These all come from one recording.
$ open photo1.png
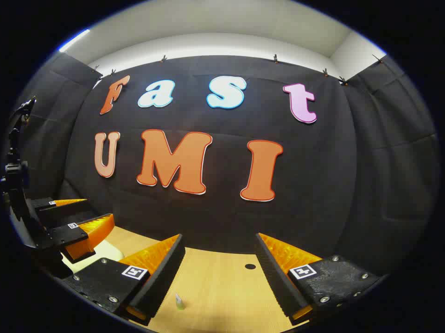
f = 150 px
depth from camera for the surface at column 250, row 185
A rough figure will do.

The photo places the surface at column 250, row 185 at a depth of 0.61 m.

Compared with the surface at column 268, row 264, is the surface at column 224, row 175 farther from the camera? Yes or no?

Yes.

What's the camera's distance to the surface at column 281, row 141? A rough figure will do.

The depth of the surface at column 281, row 141 is 0.60 m.

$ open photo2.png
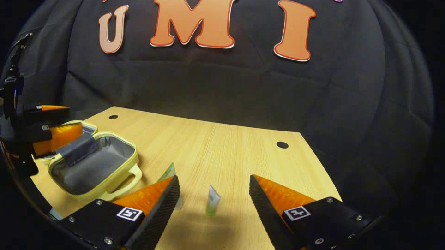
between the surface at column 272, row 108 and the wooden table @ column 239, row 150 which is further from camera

Between the wooden table @ column 239, row 150 and the surface at column 272, row 108, the one that lies farther from the camera is the surface at column 272, row 108.

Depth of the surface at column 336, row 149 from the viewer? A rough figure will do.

The surface at column 336, row 149 lies at roughly 0.67 m from the camera.

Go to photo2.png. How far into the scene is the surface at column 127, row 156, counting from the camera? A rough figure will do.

The estimated depth of the surface at column 127, row 156 from the camera is 0.39 m.

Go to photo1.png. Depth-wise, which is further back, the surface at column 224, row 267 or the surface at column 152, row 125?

Of the surface at column 224, row 267 and the surface at column 152, row 125, the one with the larger depth is the surface at column 152, row 125.

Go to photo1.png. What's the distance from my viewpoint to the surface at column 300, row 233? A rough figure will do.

The distance between the lens and the surface at column 300, row 233 is 0.59 m.

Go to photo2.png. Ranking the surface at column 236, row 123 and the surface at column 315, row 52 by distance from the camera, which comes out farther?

From the camera's viewpoint, the farther of the surface at column 236, row 123 and the surface at column 315, row 52 is the surface at column 236, row 123.

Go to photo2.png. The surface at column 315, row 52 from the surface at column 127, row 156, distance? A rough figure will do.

A string stretched from the surface at column 315, row 52 to the surface at column 127, row 156 would measure 0.79 m.

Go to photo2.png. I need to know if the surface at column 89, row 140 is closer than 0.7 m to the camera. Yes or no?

Yes.

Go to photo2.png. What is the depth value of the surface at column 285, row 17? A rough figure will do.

The distance from the camera to the surface at column 285, row 17 comes out to 0.36 m.

